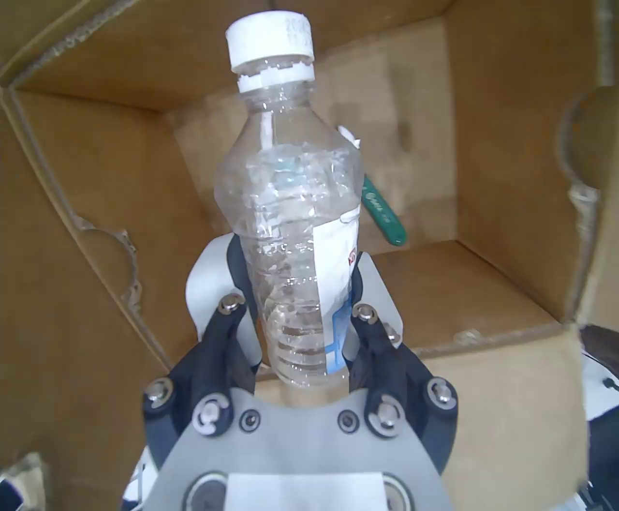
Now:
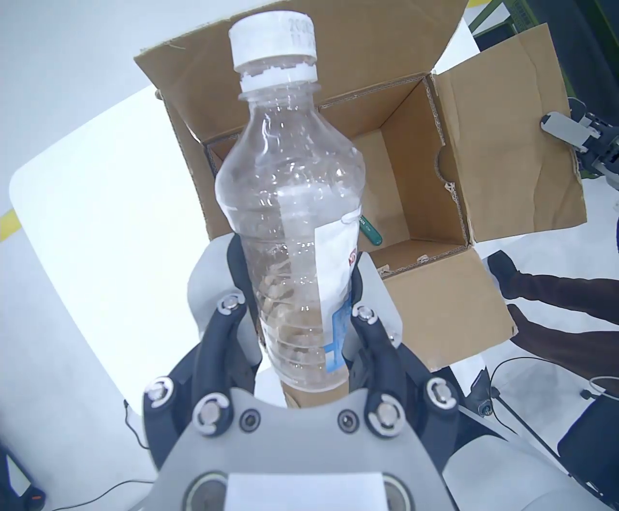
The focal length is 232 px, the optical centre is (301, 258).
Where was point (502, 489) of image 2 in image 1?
out of view
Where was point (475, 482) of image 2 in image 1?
out of view
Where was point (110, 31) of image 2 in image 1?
out of view
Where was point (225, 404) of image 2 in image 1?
on the gripper
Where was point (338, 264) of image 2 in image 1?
moved
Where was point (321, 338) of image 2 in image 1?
moved
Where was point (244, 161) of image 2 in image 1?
moved
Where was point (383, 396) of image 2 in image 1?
on the gripper
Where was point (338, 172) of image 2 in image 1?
moved
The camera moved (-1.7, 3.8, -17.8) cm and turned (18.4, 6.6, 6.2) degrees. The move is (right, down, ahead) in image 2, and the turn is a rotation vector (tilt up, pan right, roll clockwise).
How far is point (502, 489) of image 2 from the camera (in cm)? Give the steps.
Match in image 1: out of view, so can't triangulate
Estimated depth: about 34.2 cm
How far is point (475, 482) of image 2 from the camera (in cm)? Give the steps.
Match in image 1: out of view, so can't triangulate
Estimated depth: about 38.6 cm
